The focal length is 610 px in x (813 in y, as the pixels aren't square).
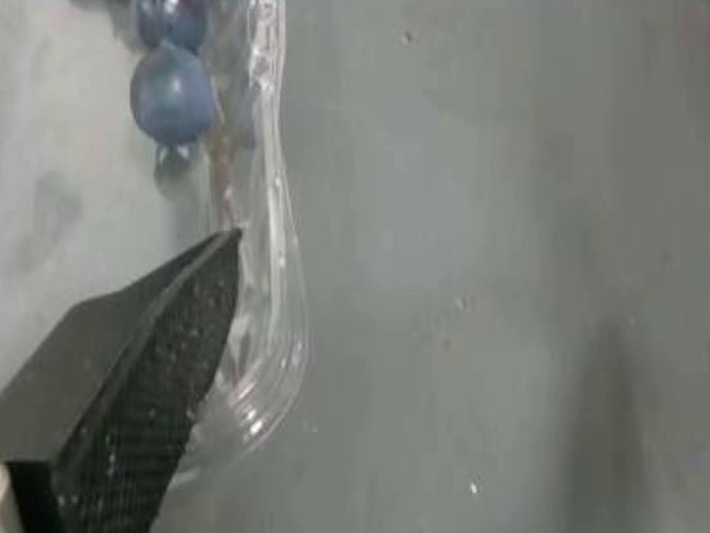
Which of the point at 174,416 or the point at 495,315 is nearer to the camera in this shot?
the point at 174,416

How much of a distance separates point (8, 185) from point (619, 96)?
17.8 cm

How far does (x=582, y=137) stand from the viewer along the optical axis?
181mm

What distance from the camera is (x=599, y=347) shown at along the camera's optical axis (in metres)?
0.150

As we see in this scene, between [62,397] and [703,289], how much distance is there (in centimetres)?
15.2

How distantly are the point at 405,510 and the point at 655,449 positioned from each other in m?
0.060

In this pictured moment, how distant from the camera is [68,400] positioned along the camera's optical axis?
82mm

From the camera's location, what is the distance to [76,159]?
17.3 cm

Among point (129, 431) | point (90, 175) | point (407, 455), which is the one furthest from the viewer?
point (90, 175)

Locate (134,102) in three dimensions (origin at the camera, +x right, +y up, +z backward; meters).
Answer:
(-0.056, 0.032, -0.164)

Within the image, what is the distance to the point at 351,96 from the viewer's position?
187 mm

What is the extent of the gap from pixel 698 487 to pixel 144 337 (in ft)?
0.397

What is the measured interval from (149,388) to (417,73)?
0.126 meters

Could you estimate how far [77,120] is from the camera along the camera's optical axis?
179mm

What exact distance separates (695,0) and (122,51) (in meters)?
0.201

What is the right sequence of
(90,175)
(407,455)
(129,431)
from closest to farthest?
(129,431)
(407,455)
(90,175)

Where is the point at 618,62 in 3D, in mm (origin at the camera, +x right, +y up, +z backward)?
(90, 52, -197)

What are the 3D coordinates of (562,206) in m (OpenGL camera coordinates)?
(0.059, 0.013, -0.169)

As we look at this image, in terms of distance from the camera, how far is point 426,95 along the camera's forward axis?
0.616ft

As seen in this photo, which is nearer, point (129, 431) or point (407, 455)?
point (129, 431)

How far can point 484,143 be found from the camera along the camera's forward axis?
0.180 meters

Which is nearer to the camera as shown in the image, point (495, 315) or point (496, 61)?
point (495, 315)

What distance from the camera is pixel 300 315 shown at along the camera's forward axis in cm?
15.4
